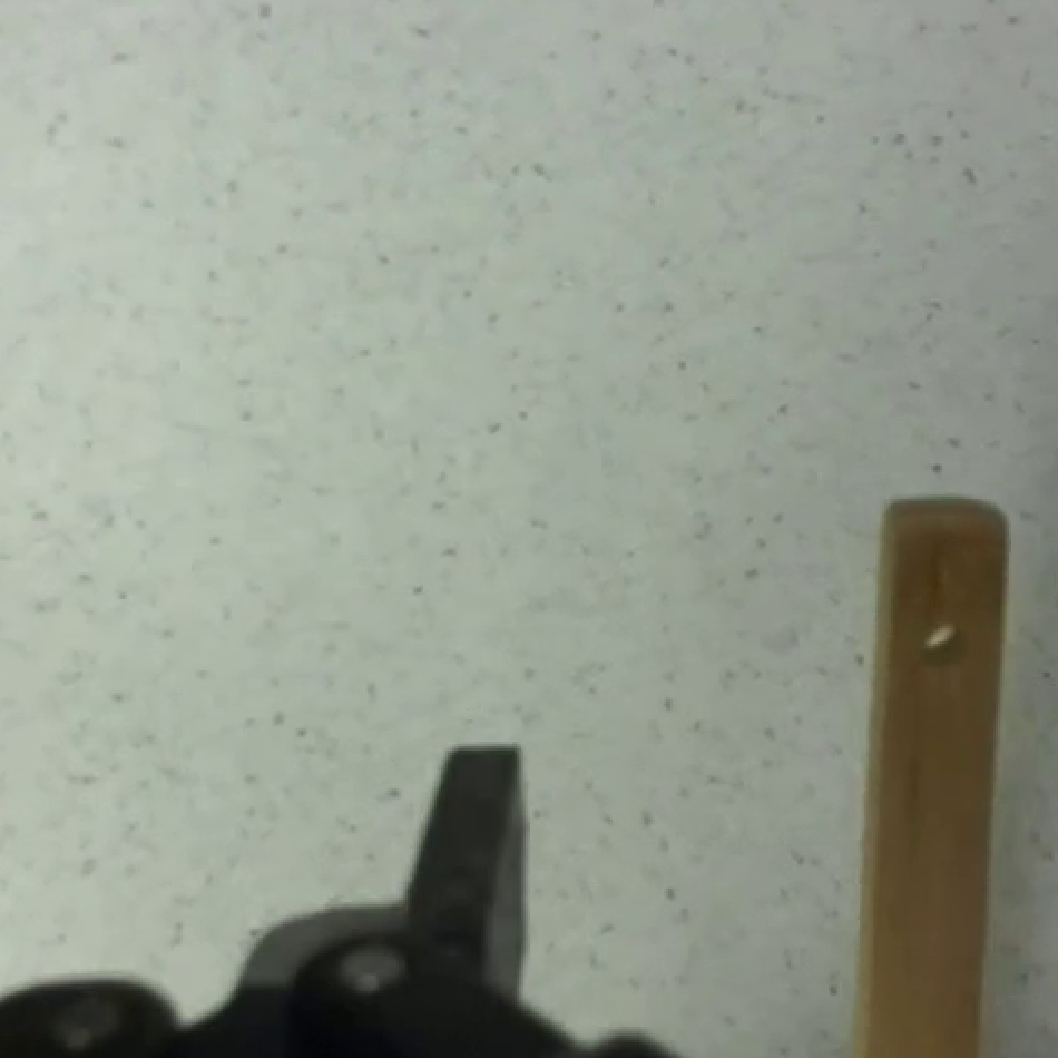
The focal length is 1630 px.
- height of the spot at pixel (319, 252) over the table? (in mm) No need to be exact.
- 0 millimetres
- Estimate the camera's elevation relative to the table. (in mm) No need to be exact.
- 318 millimetres
